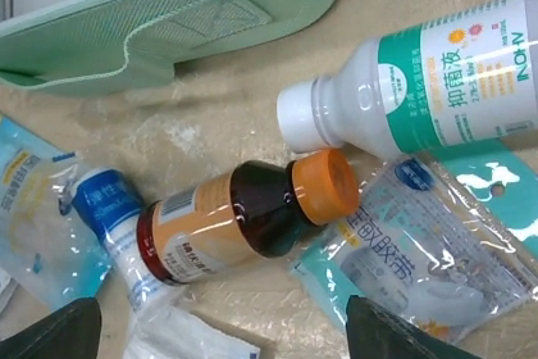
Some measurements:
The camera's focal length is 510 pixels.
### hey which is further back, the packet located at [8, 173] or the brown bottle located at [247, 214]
That would be the packet.

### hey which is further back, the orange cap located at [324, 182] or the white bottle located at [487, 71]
That would be the orange cap.

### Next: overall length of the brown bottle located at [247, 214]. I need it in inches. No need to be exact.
4 in.

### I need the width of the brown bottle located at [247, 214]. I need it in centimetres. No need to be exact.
4 cm, roughly.

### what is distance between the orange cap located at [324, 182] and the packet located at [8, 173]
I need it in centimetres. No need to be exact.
24 cm or so.

